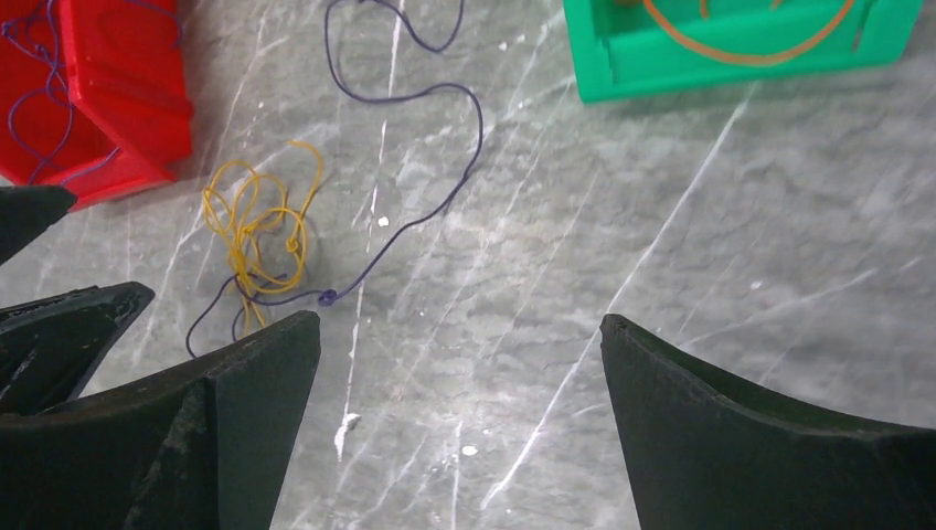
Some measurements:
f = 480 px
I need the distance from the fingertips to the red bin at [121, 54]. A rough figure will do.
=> ~12 inches.
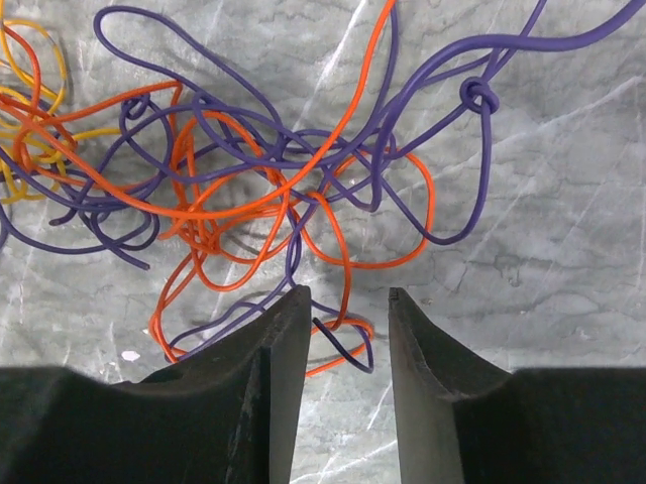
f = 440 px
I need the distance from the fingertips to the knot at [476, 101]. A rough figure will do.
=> ~3 inches.
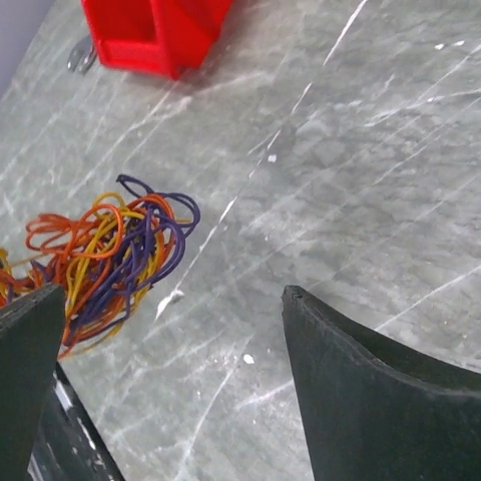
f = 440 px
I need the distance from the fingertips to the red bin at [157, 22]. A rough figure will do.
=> ~11 inches.
